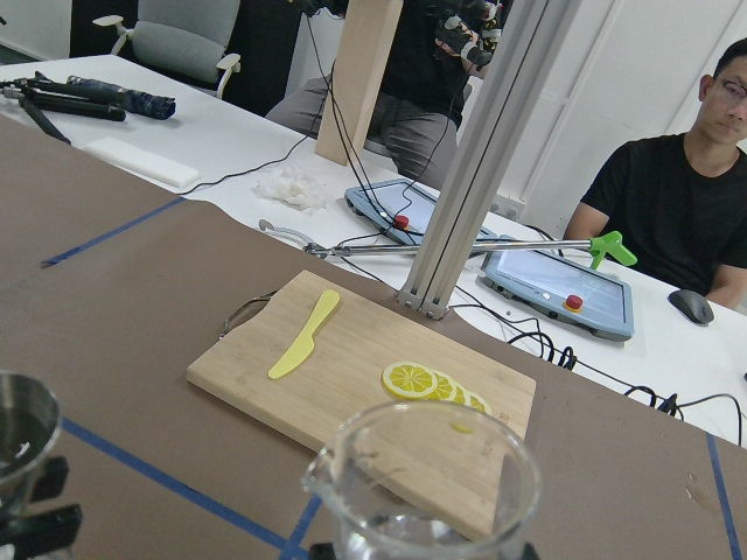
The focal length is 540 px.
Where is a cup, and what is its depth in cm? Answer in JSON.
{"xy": [418, 478], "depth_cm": 18.3}
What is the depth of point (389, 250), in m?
1.02
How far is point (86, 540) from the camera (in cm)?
38.9
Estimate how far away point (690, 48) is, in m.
2.09
